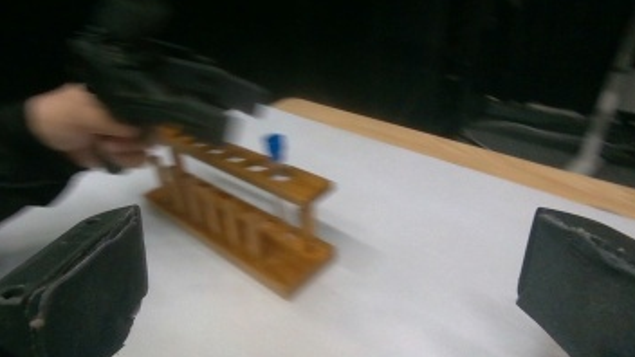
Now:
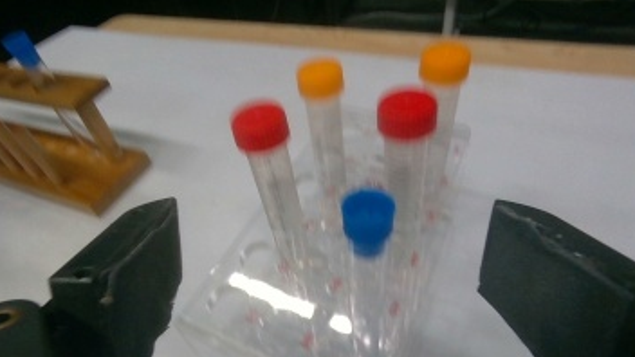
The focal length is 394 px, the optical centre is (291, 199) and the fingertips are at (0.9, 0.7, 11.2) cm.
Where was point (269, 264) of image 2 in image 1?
out of view
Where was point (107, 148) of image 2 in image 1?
[307, 237]
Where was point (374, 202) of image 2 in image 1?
out of view
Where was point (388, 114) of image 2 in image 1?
out of view
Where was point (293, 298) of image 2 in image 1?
out of view
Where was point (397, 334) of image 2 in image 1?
out of view
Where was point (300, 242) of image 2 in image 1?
out of view
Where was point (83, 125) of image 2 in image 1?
[296, 214]
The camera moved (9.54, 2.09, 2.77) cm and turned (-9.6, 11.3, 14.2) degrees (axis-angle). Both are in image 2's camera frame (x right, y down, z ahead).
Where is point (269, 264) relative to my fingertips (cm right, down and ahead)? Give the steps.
Match in image 1: out of view, so can't triangulate
Depth by eye ≈ 16.9 cm
Right of the camera = (x - centre x) × depth / focal length = (269 - 291) × 16.9 / 394 = -0.9 cm
Down from the camera = (y - centre y) × depth / focal length = (264 - 199) × 16.9 / 394 = 2.8 cm
Offset = (right, down, depth) - fingertips = (-0.9, 2.8, 16.9) - (0.9, 0.7, 11.2) = (-1.8, 2.1, 5.7) cm
Between the fingers? no
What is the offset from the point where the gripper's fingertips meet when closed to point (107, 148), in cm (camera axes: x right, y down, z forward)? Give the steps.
Match in image 1: (307, 237)
Lens distortion: small
Corrected for the turn = (307, 237) rotated by (9.6, -11.3, -14.2) degrees = (230, 176)
Shift in x = 230 - 107 = 123 px
Pixels from centre = 230 - 291 = -61 px
Depth = (focal length × move right - pixels from centre × move ahead) / shift = (394 × 9.54 - (-61) × 2.77) / 123 = (3758.76 - (-168.97)) / 123 = 3927.73 / 123 = 31.9 cm
Right of the camera ≈ -15.1 cm
Down from the camera ≈ -4.2 cm
Offset = (right, down, depth) - fingertips = (-15.1, -4.2, 31.9) - (0.9, 0.7, 11.2) = (-16.0, -4.9, 20.7) cm
Between the fingers? no
